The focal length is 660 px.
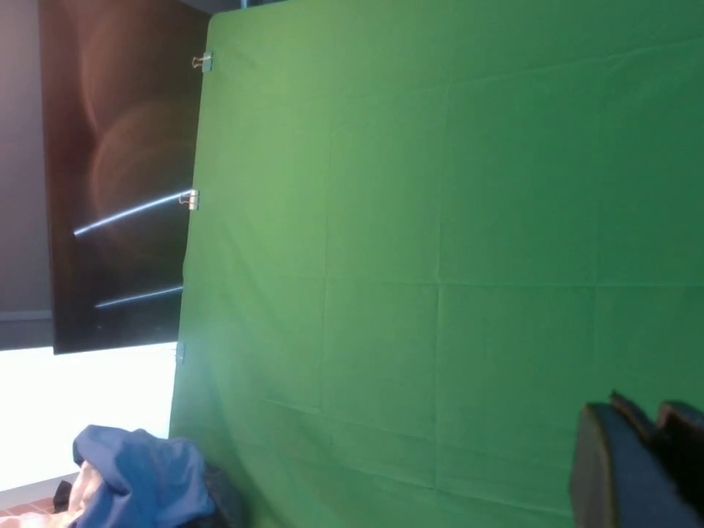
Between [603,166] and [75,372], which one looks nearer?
[603,166]

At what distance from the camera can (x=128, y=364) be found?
5.369ft

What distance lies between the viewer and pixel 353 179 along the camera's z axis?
0.81 meters

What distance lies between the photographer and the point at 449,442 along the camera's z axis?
2.302 ft

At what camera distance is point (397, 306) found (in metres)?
0.76

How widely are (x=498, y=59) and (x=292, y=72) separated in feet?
1.04

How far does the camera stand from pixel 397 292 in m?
0.76

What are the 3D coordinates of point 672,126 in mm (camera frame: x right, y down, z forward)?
(277, -119, 564)

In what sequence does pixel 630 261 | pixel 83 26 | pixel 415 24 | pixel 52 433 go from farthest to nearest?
pixel 52 433
pixel 83 26
pixel 415 24
pixel 630 261

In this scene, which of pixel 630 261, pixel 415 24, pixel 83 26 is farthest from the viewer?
pixel 83 26

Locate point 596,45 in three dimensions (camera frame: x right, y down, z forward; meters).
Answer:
(0.228, -0.204, 0.613)

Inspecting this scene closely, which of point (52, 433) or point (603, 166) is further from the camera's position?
point (52, 433)

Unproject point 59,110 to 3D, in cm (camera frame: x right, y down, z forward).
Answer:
(-51.3, -27.0, 121.9)

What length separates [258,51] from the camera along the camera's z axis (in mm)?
947

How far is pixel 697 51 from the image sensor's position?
1.821 ft

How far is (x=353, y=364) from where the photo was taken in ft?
2.62

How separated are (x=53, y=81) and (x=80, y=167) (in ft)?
0.50

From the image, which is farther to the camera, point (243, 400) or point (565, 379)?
point (243, 400)

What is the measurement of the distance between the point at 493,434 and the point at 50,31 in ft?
3.33

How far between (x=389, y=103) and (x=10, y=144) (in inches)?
38.01

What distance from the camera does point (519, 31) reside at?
26.33 inches

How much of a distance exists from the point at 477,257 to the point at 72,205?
0.87 meters

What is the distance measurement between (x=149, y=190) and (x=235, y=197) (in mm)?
376
